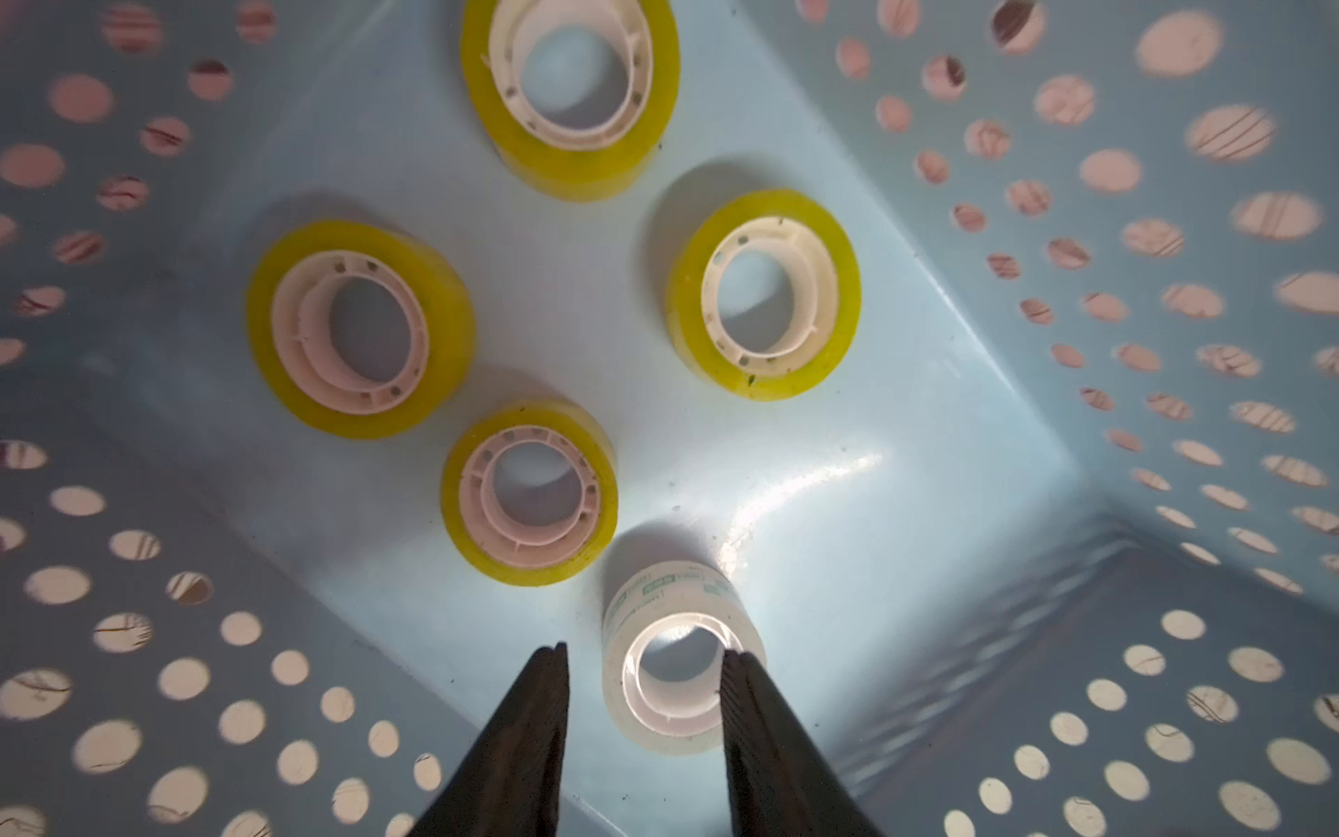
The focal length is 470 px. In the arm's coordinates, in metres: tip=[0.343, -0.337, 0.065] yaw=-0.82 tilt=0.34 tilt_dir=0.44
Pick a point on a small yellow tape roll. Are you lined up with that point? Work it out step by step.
Small yellow tape roll: at (527, 556)
Where the gripper would land: (630, 560)
Offset right in the image ≈ -0.029 m
Offset up in the image ≈ 0.009 m
Image right, in the arm's axes = (cos(yaw), sin(yaw)) = (cos(-0.82), sin(-0.82)) = (0.682, -0.731)
Image up, in the arm's axes = (-sin(yaw), cos(yaw)) = (0.731, 0.682)
Move = offset right × image right + offset up × image up = -0.029 × (0.682, -0.731) + 0.009 × (0.731, 0.682) = (-0.013, 0.027) m
Target = tip + move = (0.343, -0.337) + (-0.013, 0.027) = (0.330, -0.310) m
Length of the move = √((-0.013)² + 0.027²) = 0.030 m
Lined up (within 0.02 m)? 0.030 ≥ 0.02, so no
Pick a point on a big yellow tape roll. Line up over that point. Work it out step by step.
Big yellow tape roll: at (588, 164)
Where the gripper would land: (630, 560)
Offset right in the image ≈ -0.011 m
Offset up in the image ≈ 0.102 m
Image right, in the arm's axes = (cos(yaw), sin(yaw)) = (cos(-0.82), sin(-0.82)) = (0.682, -0.731)
Image up, in the arm's axes = (-sin(yaw), cos(yaw)) = (0.731, 0.682)
Move = offset right × image right + offset up × image up = -0.011 × (0.682, -0.731) + 0.102 × (0.731, 0.682) = (0.067, 0.078) m
Target = tip + move = (0.343, -0.337) + (0.067, 0.078) = (0.410, -0.259) m
Length of the move = √(0.067² + 0.078²) = 0.103 m
Lined up to begin with (within 0.02 m)? 0.103 ≥ 0.02, so no
